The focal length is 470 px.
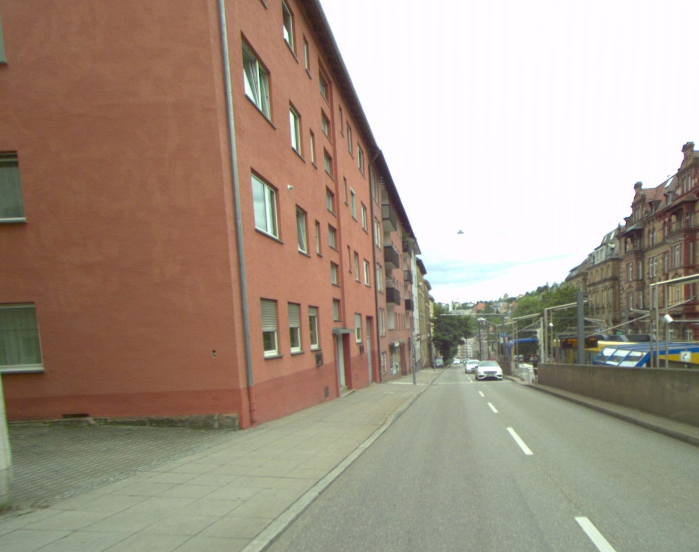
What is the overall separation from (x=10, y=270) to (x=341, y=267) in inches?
432

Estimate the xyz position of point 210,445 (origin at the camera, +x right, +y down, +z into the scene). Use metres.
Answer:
(-2.47, 3.13, 8.90)

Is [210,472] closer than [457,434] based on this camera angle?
Yes

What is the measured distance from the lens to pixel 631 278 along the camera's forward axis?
181 ft

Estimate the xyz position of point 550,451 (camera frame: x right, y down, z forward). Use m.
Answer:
(3.51, 3.02, 7.33)

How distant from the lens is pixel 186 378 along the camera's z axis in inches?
396

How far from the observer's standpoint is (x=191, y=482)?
632 cm

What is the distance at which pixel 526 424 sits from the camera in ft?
34.8

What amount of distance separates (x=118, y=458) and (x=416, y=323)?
4942 centimetres

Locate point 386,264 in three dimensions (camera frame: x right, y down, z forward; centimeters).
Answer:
(272, -74, 3266)

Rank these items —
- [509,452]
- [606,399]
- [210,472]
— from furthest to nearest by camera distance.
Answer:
[606,399] → [509,452] → [210,472]

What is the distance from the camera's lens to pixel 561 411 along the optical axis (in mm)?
12657

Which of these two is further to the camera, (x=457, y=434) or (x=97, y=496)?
(x=457, y=434)

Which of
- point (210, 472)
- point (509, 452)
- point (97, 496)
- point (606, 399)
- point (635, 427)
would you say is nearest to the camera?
point (97, 496)

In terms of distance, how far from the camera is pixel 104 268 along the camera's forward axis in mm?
10599

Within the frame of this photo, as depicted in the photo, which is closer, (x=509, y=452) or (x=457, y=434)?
(x=509, y=452)

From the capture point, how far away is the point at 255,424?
10122 millimetres

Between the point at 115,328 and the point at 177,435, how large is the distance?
2.40 m

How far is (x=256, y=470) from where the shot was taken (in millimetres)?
7000

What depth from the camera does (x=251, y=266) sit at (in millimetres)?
11171

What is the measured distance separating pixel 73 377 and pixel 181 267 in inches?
123

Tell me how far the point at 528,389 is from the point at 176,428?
16863 mm

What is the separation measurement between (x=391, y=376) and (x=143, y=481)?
2530cm
